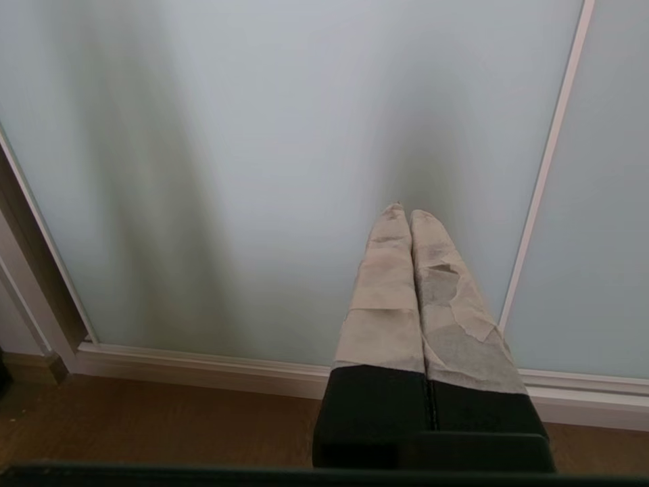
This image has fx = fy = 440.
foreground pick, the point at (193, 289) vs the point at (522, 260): point at (522, 260)
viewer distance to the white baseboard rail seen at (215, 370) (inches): 37.6
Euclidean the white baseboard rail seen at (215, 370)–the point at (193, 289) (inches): 8.4
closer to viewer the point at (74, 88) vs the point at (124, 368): point at (74, 88)
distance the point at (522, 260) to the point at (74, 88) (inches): 28.2
